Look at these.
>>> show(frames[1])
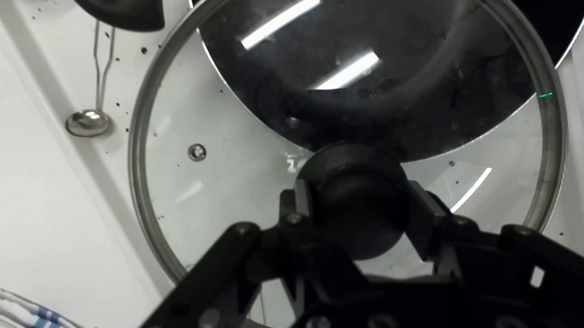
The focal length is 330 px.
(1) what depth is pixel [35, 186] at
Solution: Looks like 34.0 cm.
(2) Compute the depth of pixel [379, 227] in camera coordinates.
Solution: Pixel [379, 227] sits about 15.6 cm away.
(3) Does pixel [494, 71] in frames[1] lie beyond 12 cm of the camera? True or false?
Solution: true
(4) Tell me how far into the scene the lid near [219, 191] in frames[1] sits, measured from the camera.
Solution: 34.5 cm.
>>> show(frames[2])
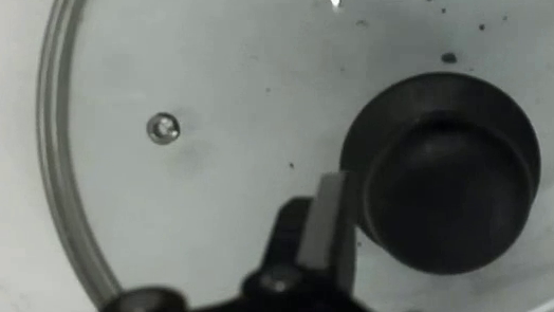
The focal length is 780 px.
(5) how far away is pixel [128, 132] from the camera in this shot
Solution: 27.6 cm from the camera.
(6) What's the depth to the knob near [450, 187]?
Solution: Looks like 21.1 cm.
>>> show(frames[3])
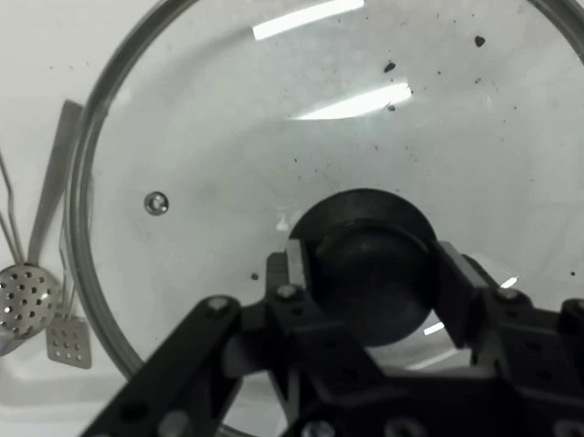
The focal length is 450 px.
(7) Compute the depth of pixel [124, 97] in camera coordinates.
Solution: About 26.7 cm from the camera.
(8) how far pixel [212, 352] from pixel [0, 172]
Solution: Best guess: 25.1 cm.
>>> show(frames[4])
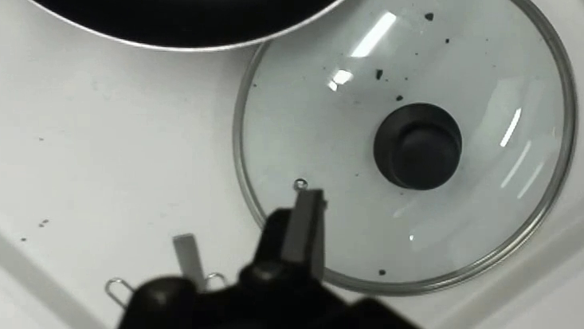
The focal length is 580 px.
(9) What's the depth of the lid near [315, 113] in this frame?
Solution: I'd say 41.8 cm.
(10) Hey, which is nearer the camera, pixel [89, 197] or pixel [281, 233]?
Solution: Closer: pixel [281, 233]
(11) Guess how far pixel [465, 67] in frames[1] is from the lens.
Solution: Approximately 19.6 cm.
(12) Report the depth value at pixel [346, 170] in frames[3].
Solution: Approximately 28.4 cm.
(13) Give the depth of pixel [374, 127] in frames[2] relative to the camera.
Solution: Somewhere near 23.5 cm.
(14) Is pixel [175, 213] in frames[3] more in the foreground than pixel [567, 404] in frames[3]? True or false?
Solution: false
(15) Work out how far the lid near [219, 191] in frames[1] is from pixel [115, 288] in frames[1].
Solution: Close to 17.0 cm.
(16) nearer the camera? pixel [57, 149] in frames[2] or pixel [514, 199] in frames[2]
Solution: pixel [514, 199] in frames[2]
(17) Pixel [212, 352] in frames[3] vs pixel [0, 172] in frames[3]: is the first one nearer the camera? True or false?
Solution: true
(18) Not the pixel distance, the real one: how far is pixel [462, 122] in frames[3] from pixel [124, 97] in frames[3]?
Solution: Somewhere around 20.6 cm.
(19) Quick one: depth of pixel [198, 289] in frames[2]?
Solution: Close to 29.2 cm.
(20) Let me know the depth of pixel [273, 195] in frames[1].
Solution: Depth: 34.0 cm.
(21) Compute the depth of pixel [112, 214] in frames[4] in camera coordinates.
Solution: That's 43.9 cm.
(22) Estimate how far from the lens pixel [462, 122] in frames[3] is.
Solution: Around 27.7 cm.
